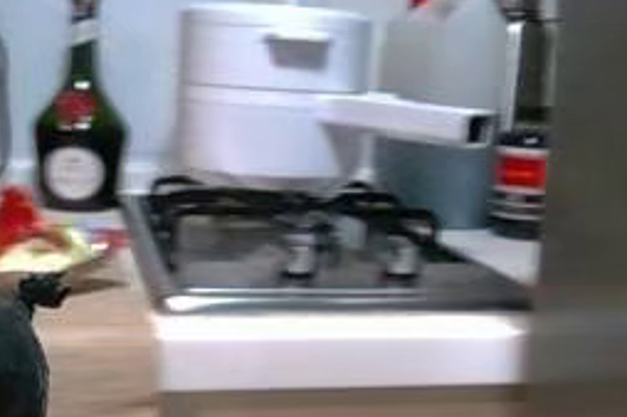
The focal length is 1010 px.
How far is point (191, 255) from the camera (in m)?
0.793
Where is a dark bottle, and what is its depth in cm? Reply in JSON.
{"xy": [80, 134], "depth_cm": 102.1}
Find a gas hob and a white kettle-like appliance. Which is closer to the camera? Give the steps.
Gas hob: pixel (223, 250), depth ≈ 81.6 cm
White kettle-like appliance: pixel (277, 102), depth ≈ 92.0 cm
Depths: 81.6 < 92.0
Closer: gas hob
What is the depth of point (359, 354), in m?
0.648
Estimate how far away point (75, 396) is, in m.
0.602
